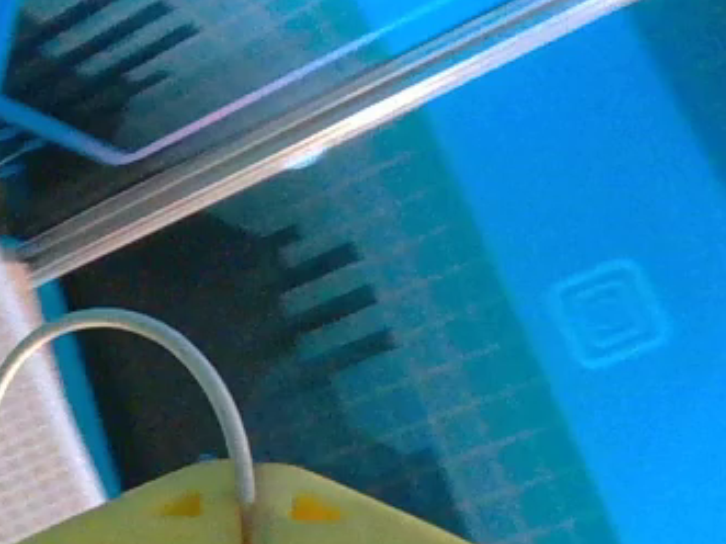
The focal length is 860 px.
the surface at (507, 365) camera range (centimetres): 76
distance between the surface at (560, 356) and the surface at (202, 97) (centimetres): 37
the surface at (104, 389) distance to camera (centimetres): 85
camera range to the surface at (602, 34) (centimetres): 76
estimated 3D distance, the surface at (507, 365) to the surface at (176, 31) (centimetres): 39
depth to the surface at (202, 97) (centimetres): 70
lens-to-surface at (393, 180) distance (centimetres): 79
